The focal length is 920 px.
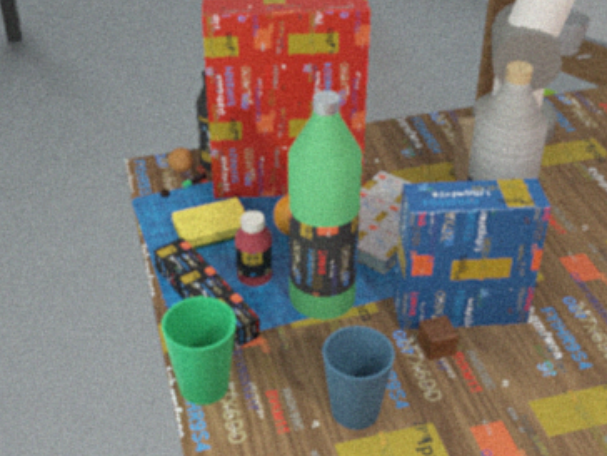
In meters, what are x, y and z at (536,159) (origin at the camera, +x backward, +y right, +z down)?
(-1.149, 0.287, -0.085)

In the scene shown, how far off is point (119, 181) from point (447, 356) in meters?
1.83

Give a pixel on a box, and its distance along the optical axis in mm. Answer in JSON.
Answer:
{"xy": [204, 283], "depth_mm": 1212}

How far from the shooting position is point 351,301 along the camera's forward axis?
1.22 meters

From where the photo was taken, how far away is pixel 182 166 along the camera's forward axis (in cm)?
143.8

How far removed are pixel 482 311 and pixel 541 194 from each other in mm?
176

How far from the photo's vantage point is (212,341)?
3.680ft

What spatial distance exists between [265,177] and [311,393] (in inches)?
15.35

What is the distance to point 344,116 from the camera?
1.33 metres

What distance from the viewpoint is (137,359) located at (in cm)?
225.4

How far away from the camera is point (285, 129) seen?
133.8 cm

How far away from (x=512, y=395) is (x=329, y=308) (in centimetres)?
24.8

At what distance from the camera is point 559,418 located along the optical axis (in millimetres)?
1095

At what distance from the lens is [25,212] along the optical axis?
268.9cm

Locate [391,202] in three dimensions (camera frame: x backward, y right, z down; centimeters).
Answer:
(-136.4, 12.8, -3.7)

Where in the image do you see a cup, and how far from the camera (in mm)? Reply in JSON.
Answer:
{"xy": [195, 331], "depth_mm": 1114}

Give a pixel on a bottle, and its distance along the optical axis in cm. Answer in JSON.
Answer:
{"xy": [324, 212], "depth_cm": 110.0}
